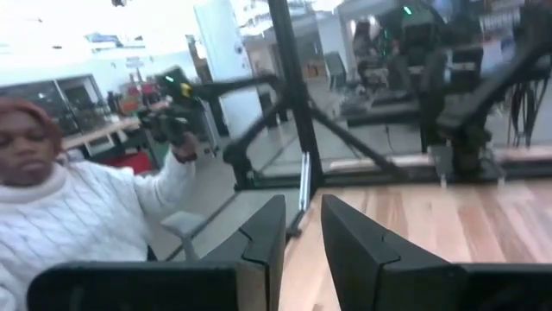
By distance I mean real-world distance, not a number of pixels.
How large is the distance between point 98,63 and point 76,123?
6.544ft

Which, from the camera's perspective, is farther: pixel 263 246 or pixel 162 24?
pixel 162 24

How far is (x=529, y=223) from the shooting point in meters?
0.47

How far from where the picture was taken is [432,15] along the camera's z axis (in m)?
0.46

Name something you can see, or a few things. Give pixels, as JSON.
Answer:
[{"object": "white sweater", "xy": [78, 215]}]

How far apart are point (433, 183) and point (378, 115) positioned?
0.54 metres

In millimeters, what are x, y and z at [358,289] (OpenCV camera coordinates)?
(21, 34, 71)

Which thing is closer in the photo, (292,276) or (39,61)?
(292,276)

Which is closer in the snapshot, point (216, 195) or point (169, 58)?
point (216, 195)

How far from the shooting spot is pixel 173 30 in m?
4.88

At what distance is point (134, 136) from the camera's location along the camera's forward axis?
10.904ft

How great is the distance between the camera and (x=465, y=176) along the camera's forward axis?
2.054 feet

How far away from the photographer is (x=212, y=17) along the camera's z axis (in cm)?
403.2

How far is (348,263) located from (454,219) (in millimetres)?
558

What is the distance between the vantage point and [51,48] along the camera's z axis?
4.04 m

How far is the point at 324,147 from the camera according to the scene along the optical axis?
0.84 meters

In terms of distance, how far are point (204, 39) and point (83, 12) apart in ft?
6.42

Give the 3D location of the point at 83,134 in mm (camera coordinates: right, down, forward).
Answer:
(-1894, -224, 2707)
